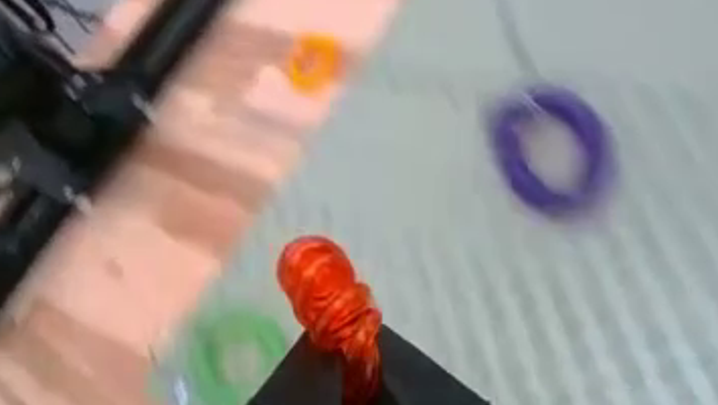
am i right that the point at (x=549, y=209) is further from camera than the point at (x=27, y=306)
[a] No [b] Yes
[a] No

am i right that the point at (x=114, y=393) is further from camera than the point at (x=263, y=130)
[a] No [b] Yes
[a] No

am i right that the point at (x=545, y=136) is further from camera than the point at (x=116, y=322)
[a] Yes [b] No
[b] No

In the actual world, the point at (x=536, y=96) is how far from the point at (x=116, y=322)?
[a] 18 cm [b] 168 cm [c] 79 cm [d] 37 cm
[d] 37 cm

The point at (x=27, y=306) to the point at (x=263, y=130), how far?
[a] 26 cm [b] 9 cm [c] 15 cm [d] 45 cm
[a] 26 cm

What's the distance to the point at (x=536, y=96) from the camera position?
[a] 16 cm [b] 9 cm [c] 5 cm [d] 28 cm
[d] 28 cm

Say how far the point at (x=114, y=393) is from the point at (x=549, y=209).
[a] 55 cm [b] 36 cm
[b] 36 cm

